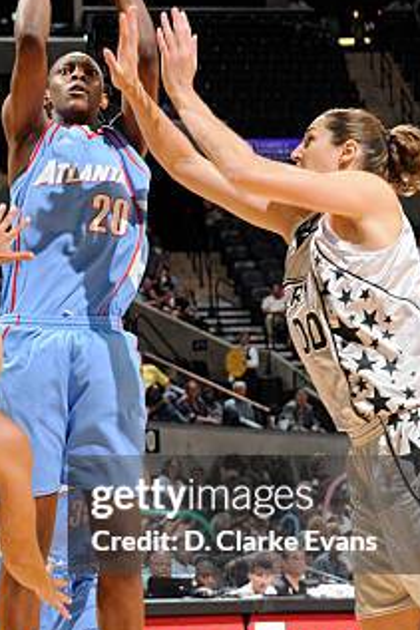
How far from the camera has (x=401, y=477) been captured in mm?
5416

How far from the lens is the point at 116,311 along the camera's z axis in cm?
691

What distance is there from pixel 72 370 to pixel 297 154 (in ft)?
4.44

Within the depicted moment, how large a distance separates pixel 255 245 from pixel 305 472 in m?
14.5

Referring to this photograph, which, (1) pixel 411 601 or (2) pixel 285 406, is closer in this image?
(1) pixel 411 601

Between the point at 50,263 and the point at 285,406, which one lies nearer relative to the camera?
the point at 50,263

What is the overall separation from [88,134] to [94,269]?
534mm

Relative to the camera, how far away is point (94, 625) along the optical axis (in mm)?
7445

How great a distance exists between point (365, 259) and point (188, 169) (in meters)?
0.77

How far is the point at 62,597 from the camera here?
17.0ft

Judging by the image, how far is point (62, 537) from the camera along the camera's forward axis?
308 inches

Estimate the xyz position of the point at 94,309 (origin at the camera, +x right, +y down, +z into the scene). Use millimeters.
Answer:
(-432, -22, 6835)

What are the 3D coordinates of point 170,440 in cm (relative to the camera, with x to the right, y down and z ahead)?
(-39, 124, 1809)

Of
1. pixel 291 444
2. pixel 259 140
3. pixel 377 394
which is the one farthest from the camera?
pixel 259 140

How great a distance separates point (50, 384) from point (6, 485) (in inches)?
71.3

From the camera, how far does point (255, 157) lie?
547 centimetres

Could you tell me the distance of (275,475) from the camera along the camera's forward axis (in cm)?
1296

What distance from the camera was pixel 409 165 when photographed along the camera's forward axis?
5885 mm

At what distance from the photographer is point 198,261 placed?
2835 cm

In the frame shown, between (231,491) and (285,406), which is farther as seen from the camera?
(285,406)

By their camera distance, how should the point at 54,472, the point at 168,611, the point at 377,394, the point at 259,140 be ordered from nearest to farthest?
the point at 377,394 < the point at 54,472 < the point at 168,611 < the point at 259,140

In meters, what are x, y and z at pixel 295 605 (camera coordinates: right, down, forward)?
(0.60, 2.02, 12.77)

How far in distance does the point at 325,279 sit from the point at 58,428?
1556 mm
